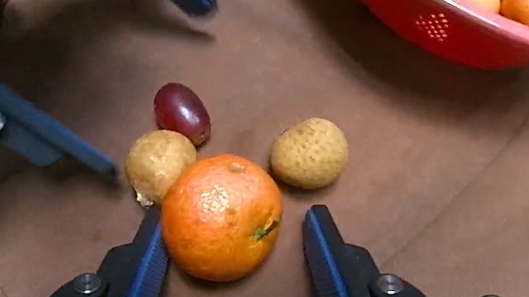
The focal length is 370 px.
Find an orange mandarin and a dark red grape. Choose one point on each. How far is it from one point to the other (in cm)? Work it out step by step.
Orange mandarin: at (222, 217), depth ≈ 10.2 cm
Dark red grape: at (182, 112), depth ≈ 13.4 cm
Gap in the image plane ≈ 3.4 cm
Depth gap = 13.4 − 10.2 = 3.2 cm
Total distance = √(gap in the image plane² + depth gap²) = √(3.4² + 3.2²) = 4.7 cm
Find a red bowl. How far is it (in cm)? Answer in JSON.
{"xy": [462, 42], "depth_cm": 13.3}
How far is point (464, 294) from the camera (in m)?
0.11
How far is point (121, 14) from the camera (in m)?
0.18
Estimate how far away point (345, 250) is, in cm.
9.2
